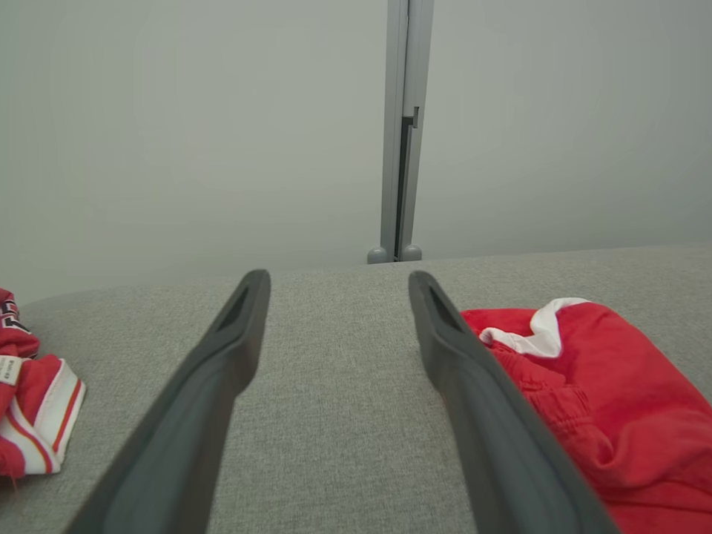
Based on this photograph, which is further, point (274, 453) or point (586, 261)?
point (586, 261)

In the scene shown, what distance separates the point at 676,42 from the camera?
58.0 cm

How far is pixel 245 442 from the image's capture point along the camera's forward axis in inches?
8.90

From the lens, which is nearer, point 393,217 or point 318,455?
point 318,455

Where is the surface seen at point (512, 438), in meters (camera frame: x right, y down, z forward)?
(0.026, 0.029, 0.061)

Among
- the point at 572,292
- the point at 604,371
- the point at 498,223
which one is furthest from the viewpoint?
the point at 498,223

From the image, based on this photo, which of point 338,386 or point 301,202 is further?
point 301,202

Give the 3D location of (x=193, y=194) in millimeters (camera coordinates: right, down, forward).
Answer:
(-282, -125, 622)

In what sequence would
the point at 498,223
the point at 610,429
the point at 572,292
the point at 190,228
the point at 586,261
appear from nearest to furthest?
the point at 610,429 < the point at 572,292 < the point at 586,261 < the point at 190,228 < the point at 498,223

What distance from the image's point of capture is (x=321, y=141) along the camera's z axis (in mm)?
604

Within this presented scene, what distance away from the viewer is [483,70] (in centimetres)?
57.8

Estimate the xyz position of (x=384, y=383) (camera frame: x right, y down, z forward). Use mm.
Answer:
(20, 83, 263)

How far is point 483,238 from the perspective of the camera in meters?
0.74

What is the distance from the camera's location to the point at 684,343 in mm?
290

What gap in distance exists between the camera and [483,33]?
1.806 feet

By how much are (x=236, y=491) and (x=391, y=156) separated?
553mm

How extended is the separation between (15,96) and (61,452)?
57.8 cm

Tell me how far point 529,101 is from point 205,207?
58.8 centimetres

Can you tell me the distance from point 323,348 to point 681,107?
31.06 inches

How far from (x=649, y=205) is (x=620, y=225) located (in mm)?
66

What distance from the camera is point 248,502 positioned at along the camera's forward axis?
19.6cm

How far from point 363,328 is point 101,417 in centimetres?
20.1

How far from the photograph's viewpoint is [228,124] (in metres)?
0.57
